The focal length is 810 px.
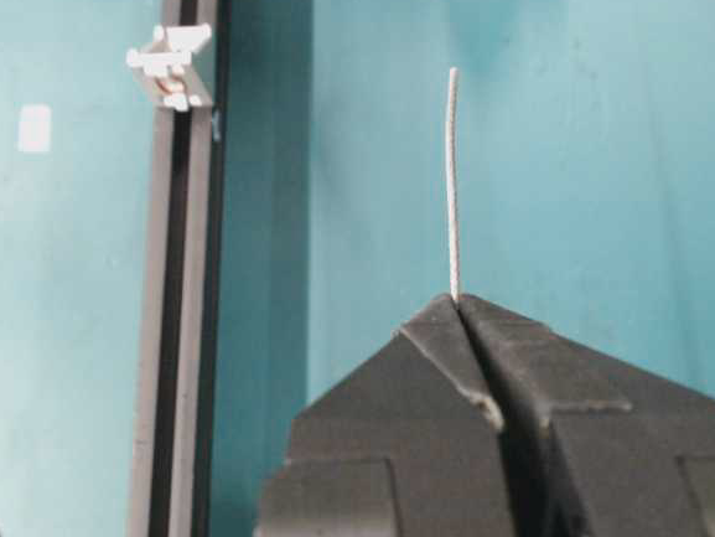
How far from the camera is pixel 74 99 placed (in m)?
0.315

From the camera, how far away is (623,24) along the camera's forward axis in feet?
1.004

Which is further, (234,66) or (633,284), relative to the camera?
(234,66)

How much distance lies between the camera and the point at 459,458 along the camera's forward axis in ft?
0.253

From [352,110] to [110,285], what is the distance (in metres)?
0.110

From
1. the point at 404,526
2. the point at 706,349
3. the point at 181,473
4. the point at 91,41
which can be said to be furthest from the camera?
the point at 91,41

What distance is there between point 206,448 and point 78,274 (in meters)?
0.090

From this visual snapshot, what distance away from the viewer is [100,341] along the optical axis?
0.288m

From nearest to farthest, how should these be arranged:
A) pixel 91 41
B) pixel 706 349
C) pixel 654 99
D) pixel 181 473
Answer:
pixel 181 473 < pixel 706 349 < pixel 654 99 < pixel 91 41

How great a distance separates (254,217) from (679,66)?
16.7 centimetres

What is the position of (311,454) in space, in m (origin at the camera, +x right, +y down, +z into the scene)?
(-0.004, 0.018, 0.078)

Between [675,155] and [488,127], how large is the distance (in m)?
0.068

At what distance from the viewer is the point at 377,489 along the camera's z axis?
0.072 metres

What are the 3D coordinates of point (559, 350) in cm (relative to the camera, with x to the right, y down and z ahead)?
(2.7, 1.1, 10.7)

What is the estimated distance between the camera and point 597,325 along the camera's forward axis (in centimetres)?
27.6

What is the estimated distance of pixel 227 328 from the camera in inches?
11.30

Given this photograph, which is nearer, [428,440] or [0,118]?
[428,440]

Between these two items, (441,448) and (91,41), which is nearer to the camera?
(441,448)

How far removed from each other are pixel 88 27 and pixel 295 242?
0.123m

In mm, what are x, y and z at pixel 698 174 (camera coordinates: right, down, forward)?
(122, -34, 288)

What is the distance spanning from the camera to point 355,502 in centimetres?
7.0

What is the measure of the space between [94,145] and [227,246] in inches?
2.62

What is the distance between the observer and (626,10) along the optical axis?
12.10 inches
